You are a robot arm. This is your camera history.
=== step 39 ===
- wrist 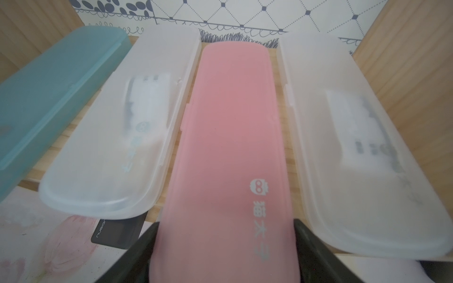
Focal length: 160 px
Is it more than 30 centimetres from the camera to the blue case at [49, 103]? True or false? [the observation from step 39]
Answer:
False
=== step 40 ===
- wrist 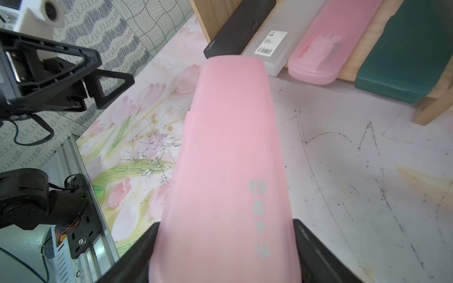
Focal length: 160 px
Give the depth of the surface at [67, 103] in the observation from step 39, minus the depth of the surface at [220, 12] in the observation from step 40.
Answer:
-21.2 centimetres
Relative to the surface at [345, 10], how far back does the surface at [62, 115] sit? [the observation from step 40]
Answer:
Approximately 27.1 centimetres
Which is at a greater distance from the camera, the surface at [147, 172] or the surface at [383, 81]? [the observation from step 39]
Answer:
The surface at [383, 81]
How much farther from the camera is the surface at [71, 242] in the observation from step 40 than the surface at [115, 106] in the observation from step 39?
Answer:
20.6 centimetres
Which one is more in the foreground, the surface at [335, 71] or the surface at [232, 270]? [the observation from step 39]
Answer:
The surface at [232, 270]
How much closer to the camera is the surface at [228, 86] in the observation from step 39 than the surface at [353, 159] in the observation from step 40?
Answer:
8.6 centimetres
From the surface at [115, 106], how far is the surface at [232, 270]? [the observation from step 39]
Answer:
Approximately 13.9 centimetres
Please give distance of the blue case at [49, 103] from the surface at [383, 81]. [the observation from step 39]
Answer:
Approximately 30.5 centimetres
